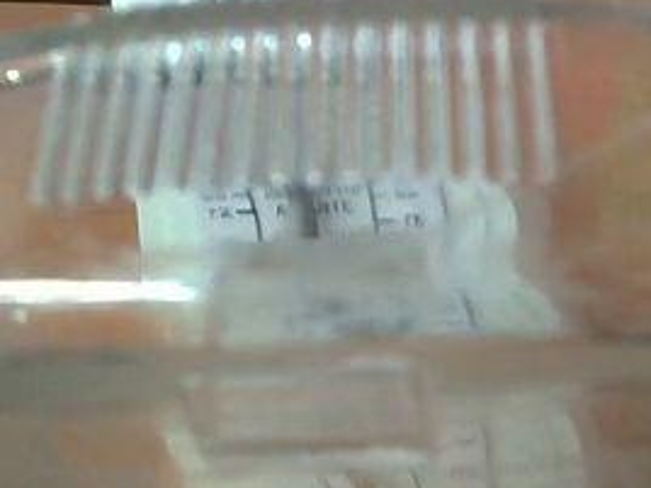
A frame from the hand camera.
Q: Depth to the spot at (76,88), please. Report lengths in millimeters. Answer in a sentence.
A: Seen from the camera, the spot at (76,88) lies at a depth of 62 millimeters.
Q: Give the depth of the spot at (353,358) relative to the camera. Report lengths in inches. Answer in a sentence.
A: From where the picture was taken, the spot at (353,358) is about 2.2 inches away.
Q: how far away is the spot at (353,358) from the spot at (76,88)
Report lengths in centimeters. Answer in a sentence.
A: The distance from the spot at (76,88) to the spot at (353,358) is 2.5 centimeters.
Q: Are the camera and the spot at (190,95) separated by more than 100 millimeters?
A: no
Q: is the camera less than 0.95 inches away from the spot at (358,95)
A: no
